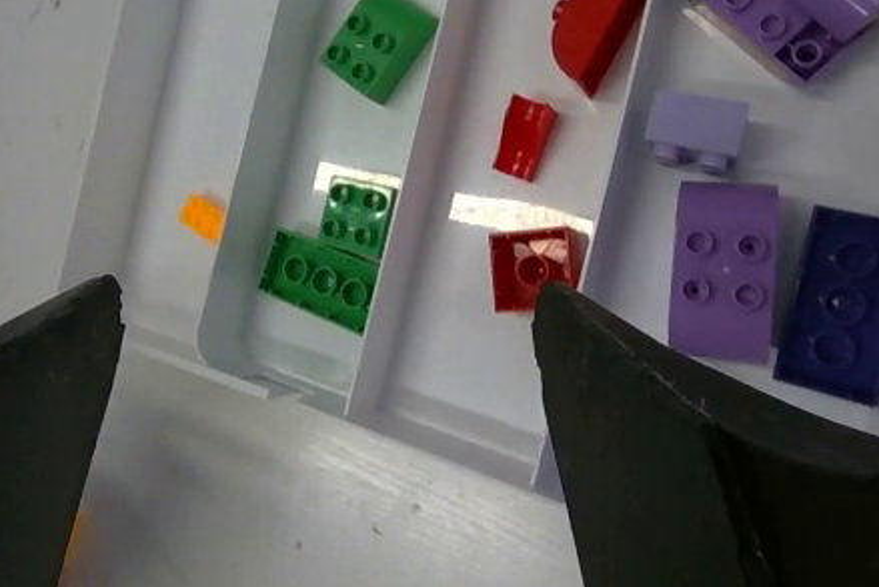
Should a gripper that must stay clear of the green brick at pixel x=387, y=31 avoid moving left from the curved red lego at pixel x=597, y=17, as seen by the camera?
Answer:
yes
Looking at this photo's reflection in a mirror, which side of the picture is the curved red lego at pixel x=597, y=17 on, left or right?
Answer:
left
